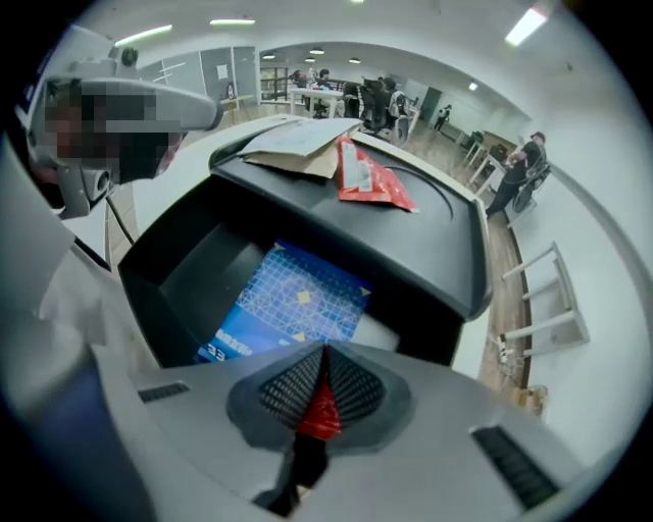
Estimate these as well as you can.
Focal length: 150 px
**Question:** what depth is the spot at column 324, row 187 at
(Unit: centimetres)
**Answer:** ~10.4 cm

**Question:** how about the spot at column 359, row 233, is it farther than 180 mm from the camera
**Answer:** no

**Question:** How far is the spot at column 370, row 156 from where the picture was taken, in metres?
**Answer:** ~0.142 m

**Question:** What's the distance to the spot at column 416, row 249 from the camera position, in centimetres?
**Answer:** ~8.8 cm

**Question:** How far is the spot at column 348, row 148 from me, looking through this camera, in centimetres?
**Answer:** ~10.0 cm

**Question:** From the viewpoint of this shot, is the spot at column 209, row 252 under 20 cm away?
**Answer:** yes

